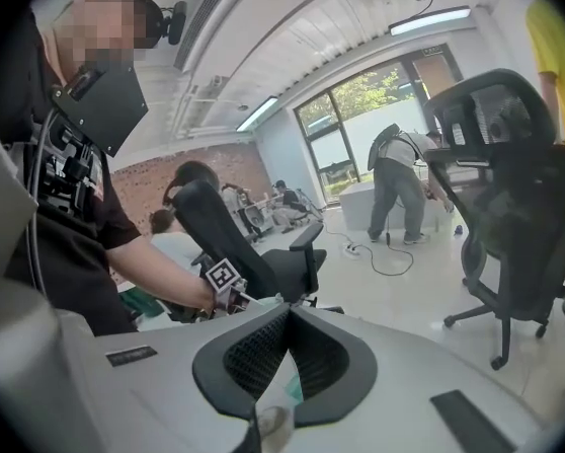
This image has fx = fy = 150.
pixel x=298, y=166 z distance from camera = 468 cm
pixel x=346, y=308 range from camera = 127 cm
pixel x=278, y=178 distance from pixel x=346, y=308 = 485 cm
